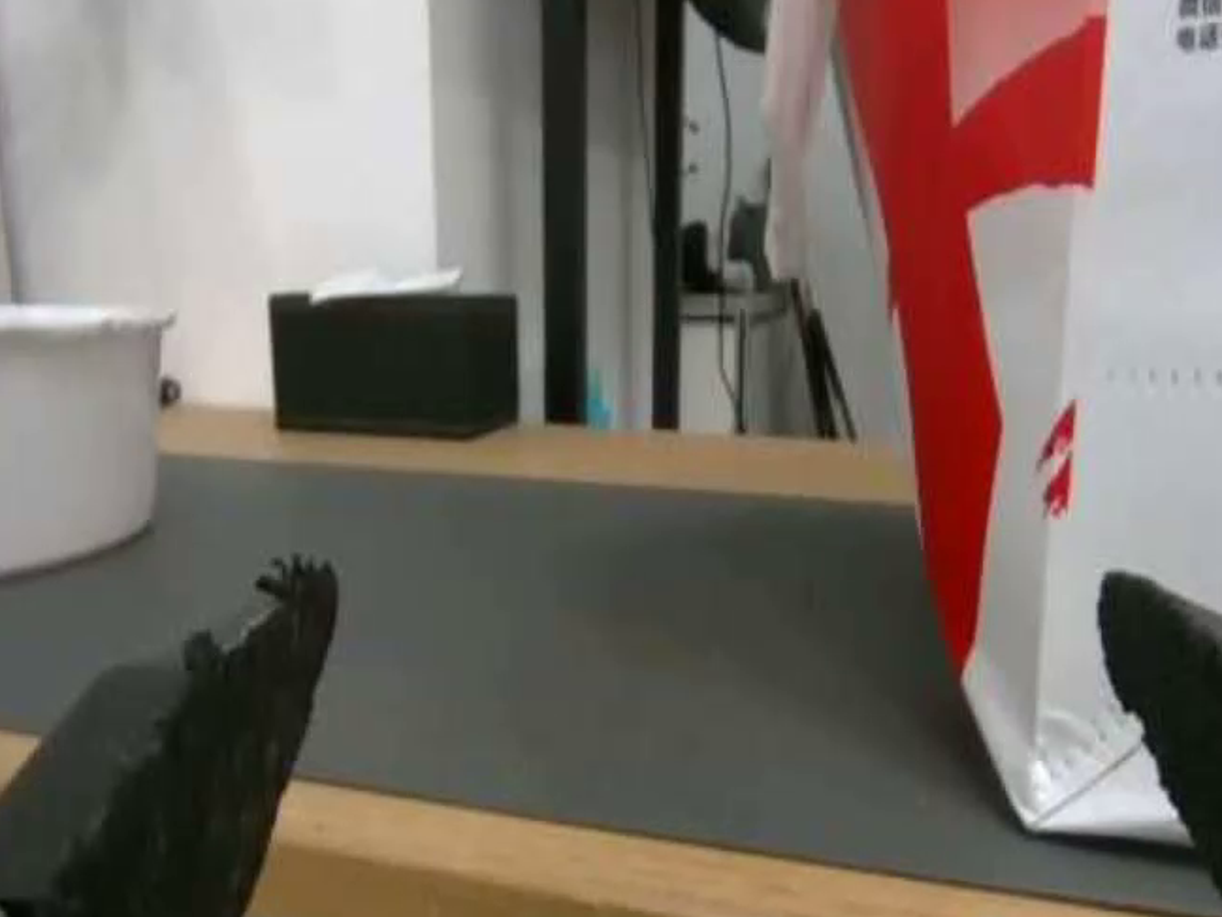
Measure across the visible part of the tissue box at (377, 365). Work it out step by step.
Physical span ≈ 22.5 cm
Edge pixels: (273, 365), (516, 365)
Span in pixels = 516 - 273 = 243 px
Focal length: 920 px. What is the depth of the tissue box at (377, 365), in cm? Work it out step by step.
Depth = focal length · physical span / span in pixels = 920 · 22.5 / 243 = 85.2 cm
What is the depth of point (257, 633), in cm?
10.3
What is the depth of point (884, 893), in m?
0.254
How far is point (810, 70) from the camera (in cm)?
33.5
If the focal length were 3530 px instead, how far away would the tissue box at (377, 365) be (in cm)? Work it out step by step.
Depth = focal length · physical span / span in pixels = 3530 · 22.5 / 243 = 326.9 cm
